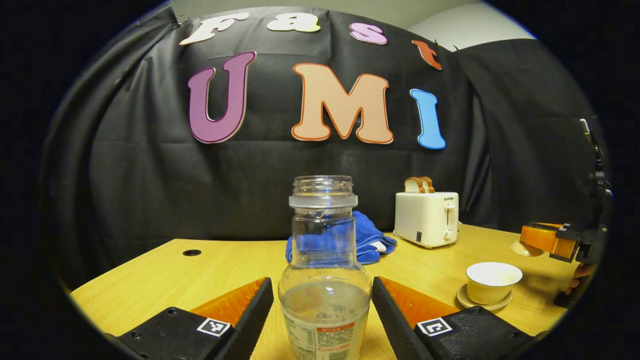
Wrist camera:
- whats closer to the camera the point at [437, 139] or the point at [464, 286]
- The point at [464, 286].
- which one is more distant the point at [420, 230] or the point at [287, 73]
- The point at [287, 73].
- i need the depth for the point at [336, 234]
- The depth is 10.0 centimetres.
